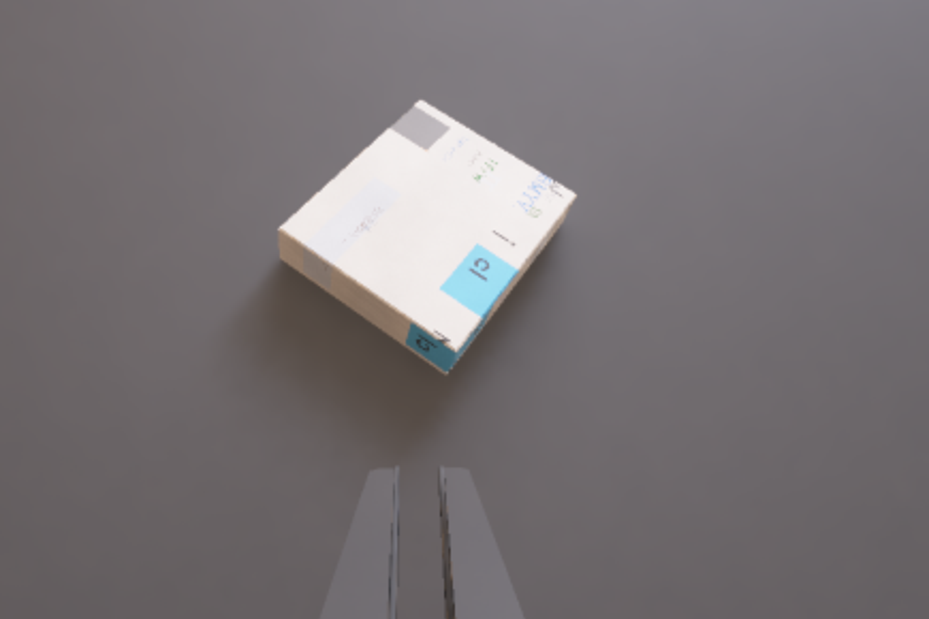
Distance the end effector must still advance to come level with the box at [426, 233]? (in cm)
15.9 centimeters
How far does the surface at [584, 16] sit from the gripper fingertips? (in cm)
35.7 centimeters
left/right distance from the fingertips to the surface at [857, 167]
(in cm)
right by 24.3 centimeters
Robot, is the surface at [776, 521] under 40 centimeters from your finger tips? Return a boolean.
true
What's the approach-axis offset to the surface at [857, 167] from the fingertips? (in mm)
260 millimeters
